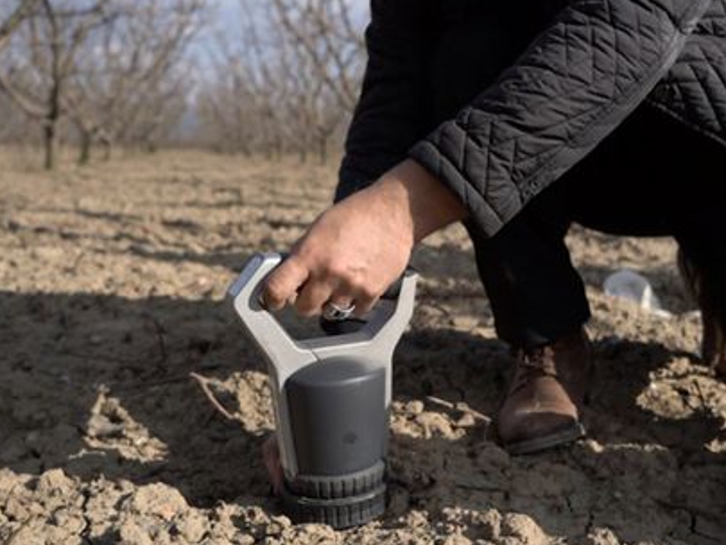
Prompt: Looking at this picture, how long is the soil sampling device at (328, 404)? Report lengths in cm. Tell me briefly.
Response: Judging from the image, the soil sampling device at (328, 404) is about 23.9cm long.

